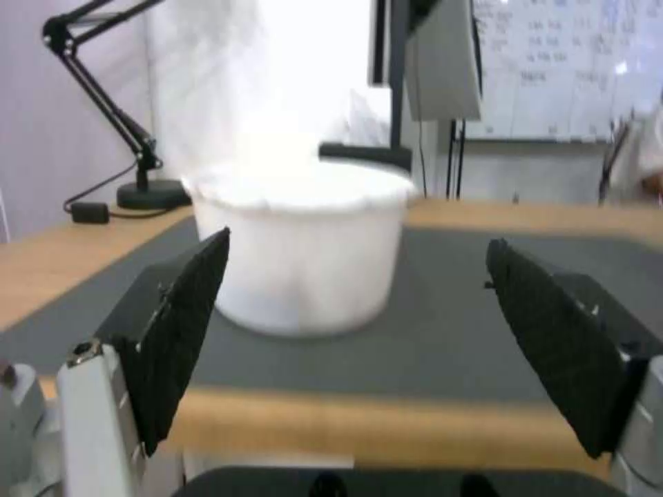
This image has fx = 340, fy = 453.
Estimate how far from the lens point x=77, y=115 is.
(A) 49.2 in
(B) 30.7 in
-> B
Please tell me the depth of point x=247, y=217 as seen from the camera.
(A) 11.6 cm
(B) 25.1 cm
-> B
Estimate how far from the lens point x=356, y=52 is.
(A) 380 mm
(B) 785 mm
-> B
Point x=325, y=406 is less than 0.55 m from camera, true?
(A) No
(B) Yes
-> B
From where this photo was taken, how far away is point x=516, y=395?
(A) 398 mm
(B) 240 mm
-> B
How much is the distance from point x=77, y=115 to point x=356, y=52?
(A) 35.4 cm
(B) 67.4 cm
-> B
